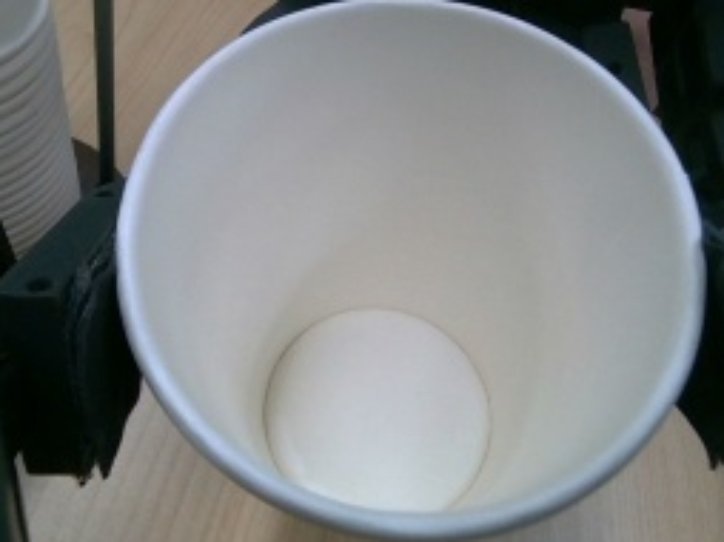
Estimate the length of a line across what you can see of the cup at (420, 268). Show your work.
Actual size ≈ 7.1 cm
Edges: (121, 268), (702, 268)
Apparent size = 702 - 121 = 581 px
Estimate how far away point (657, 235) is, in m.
0.082
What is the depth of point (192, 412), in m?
0.066
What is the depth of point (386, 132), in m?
0.110
